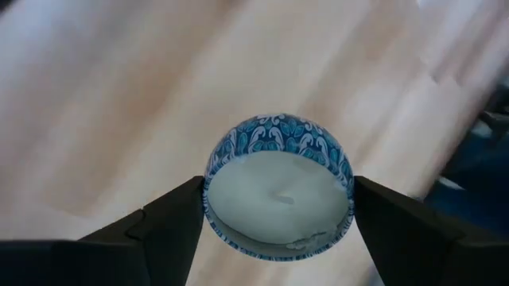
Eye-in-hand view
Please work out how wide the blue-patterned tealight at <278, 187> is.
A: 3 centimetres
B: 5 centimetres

B

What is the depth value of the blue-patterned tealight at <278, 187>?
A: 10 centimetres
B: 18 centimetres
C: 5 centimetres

A

